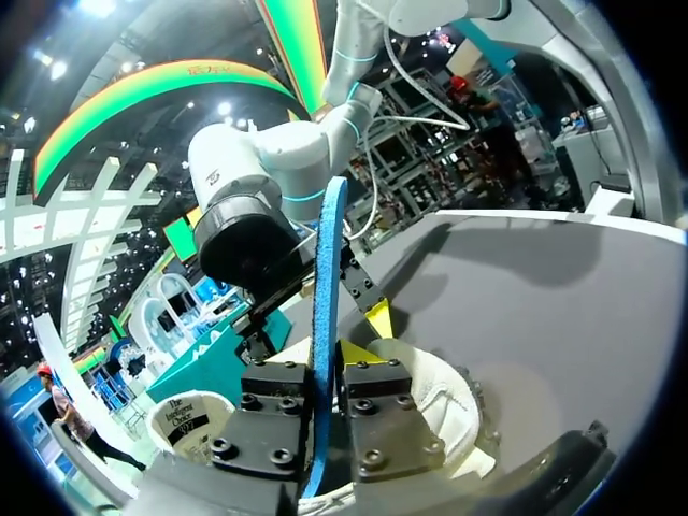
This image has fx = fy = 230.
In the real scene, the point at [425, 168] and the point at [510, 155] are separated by 135 cm, point to point.
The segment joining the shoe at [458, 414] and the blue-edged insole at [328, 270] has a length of 9 cm.
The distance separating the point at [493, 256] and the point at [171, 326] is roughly 607 cm.
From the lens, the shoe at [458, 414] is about 8 cm away.
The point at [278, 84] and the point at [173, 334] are 657 cm apart.
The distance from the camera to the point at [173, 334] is 428 cm.
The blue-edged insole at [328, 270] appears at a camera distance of 9 cm.
